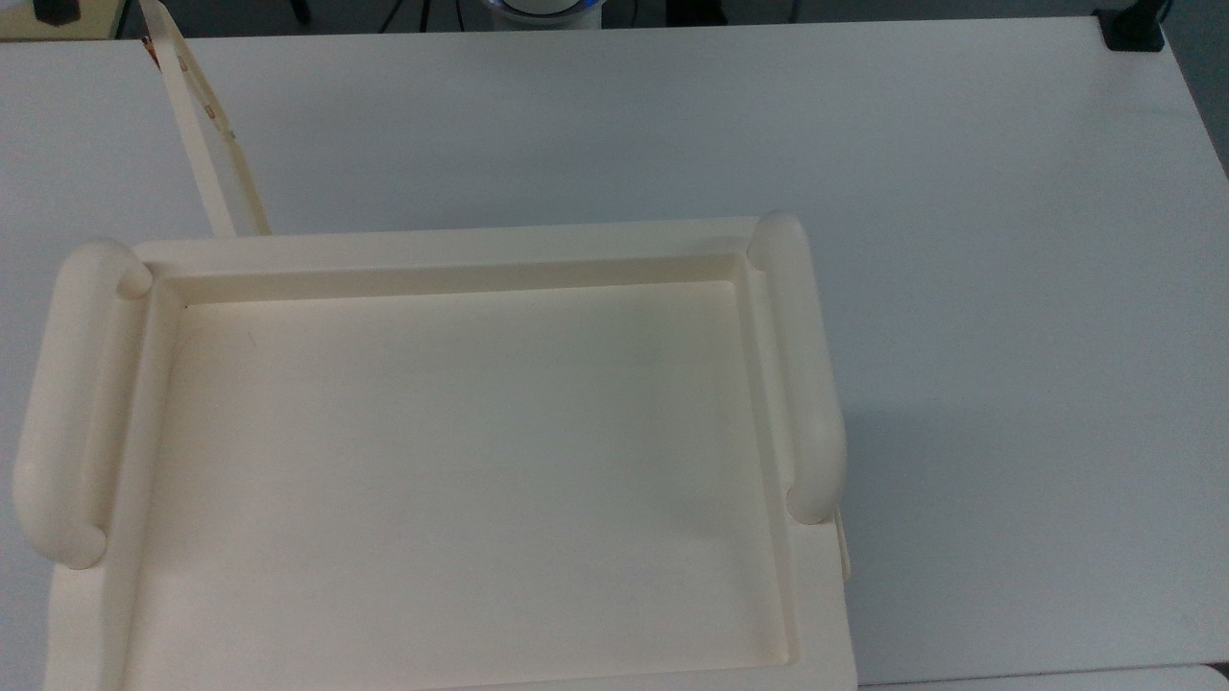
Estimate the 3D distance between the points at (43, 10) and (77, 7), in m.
0.017
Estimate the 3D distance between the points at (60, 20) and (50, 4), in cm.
1.2
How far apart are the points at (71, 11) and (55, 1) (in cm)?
0.9
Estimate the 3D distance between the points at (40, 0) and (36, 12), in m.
0.008
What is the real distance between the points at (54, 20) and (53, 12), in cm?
0.5
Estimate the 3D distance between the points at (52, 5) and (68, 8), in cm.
0.8
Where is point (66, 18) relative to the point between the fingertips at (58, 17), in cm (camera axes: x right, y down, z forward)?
0.6, 0.1, -0.1
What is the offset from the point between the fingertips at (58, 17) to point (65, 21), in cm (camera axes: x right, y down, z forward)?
0.6, 0.3, -0.2
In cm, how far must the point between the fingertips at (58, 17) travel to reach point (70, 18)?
0.7
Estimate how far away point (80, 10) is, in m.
0.513
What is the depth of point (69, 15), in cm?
50.8
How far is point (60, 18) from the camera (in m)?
0.509
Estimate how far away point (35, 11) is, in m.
0.503
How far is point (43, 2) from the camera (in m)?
0.499
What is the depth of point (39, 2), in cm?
50.0
